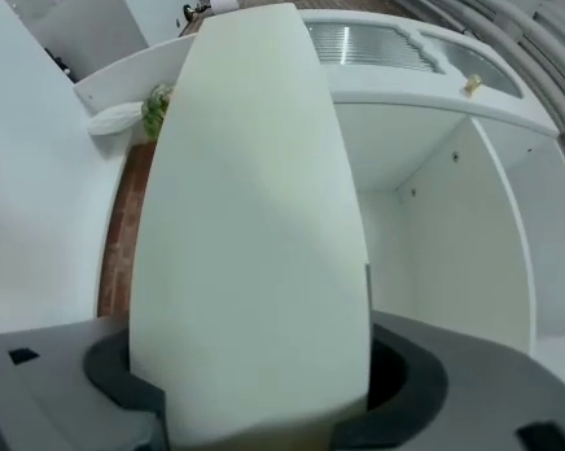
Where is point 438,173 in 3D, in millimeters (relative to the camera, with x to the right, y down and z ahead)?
(265, -80, 281)

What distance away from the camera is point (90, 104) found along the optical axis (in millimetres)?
359

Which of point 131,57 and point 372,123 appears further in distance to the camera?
point 131,57

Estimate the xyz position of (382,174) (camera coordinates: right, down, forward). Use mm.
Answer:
(200, -96, 362)

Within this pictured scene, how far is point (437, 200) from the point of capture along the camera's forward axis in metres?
0.294

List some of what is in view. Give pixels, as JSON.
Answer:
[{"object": "slab", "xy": [250, 208]}]

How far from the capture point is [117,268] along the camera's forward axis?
17.56 inches

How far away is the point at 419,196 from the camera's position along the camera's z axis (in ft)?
1.128

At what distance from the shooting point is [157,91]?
1.195ft

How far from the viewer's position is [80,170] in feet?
1.225

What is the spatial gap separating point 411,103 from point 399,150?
107 millimetres

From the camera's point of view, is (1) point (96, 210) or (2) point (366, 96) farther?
(1) point (96, 210)

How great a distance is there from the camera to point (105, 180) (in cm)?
45.2

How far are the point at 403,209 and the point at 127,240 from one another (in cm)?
71.6

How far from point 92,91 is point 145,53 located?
237 mm

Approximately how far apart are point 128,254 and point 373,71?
2.187 ft

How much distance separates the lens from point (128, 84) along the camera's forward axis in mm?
349

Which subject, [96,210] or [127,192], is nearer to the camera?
[96,210]
